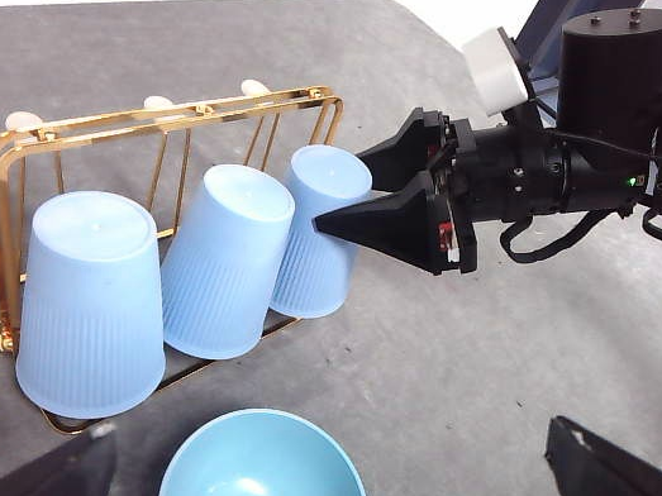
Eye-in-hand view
Which way, and how far, should the hand shift sideways to be centered on the cup at pixel (91,361)? [centimeters] Use signs: + is right.
Answer:
-12.9
What forward distance along the gripper's axis separates the fingertips from the cup at pixel (91,361)? [centimeters]
Answer:
17.1
